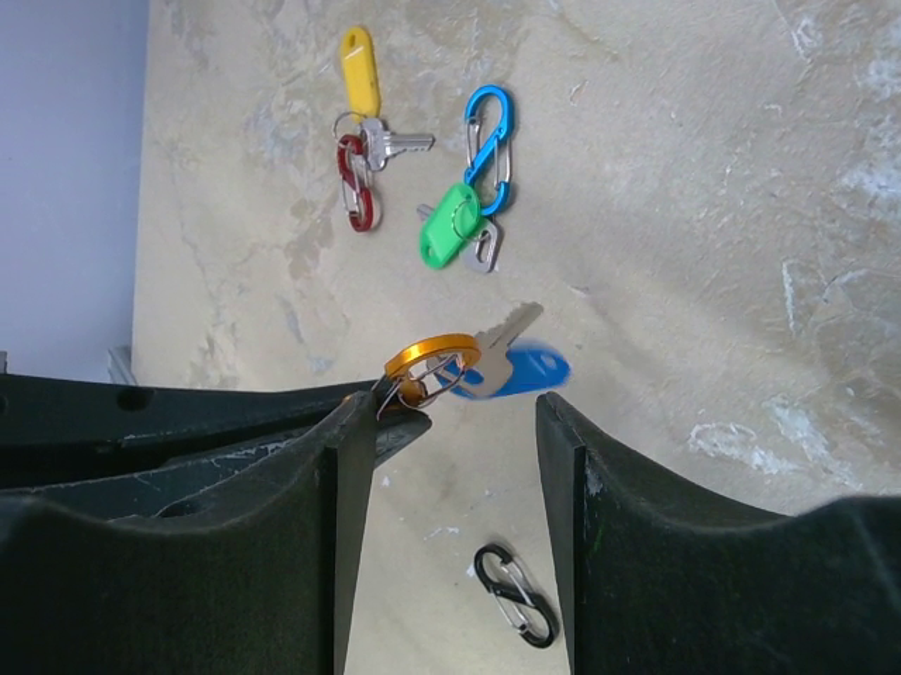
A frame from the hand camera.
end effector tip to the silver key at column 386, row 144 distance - 6.7 inches
